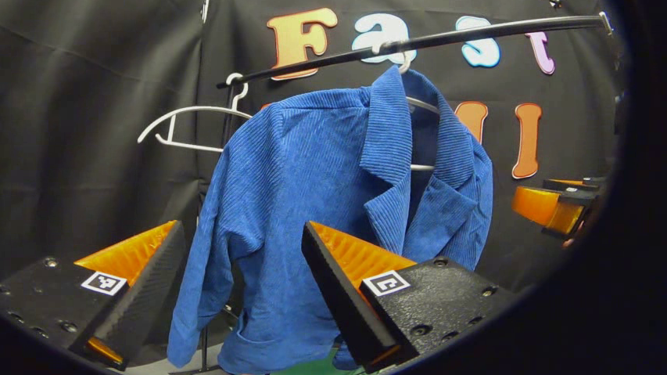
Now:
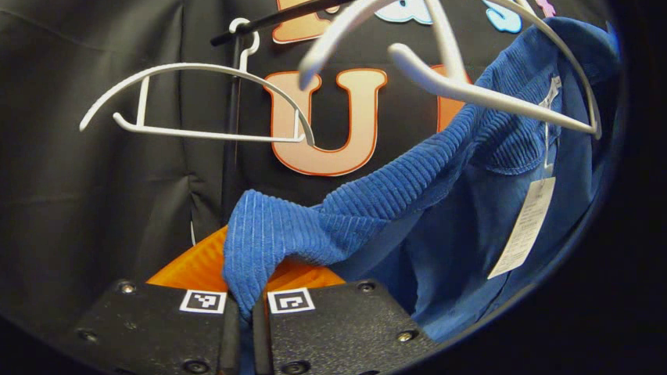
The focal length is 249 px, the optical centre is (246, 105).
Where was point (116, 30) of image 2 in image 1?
[148, 64]
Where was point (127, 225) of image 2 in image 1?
[147, 213]
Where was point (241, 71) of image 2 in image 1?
[233, 110]
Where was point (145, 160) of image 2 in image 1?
[167, 165]
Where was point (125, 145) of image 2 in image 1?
[154, 152]
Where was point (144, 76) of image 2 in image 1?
[172, 115]
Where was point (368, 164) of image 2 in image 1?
hidden
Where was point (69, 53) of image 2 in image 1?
[114, 83]
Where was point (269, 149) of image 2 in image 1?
hidden
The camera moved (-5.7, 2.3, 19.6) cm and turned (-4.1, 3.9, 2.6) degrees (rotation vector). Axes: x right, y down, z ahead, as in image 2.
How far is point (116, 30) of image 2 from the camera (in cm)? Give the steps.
Match in image 1: (148, 64)
Lens distortion: too large to triangulate
Depth ≈ 55.5 cm
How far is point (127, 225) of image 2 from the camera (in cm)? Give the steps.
Match in image 1: (147, 213)
Lens distortion: too large to triangulate
Depth ≈ 49.2 cm
